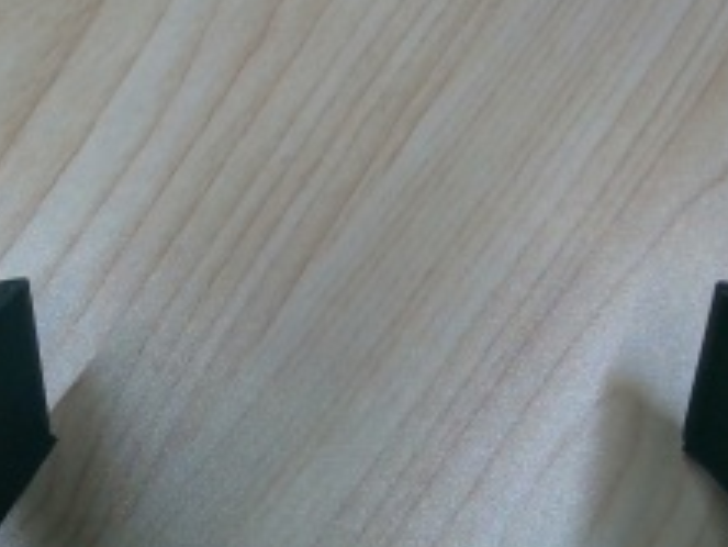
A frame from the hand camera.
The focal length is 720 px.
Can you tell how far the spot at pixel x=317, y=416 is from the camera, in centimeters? 9.9cm
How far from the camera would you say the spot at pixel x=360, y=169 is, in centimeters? 11.9cm
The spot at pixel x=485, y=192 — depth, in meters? 0.119m
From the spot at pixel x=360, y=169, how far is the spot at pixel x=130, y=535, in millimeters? 66mm
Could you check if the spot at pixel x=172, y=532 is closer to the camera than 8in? yes
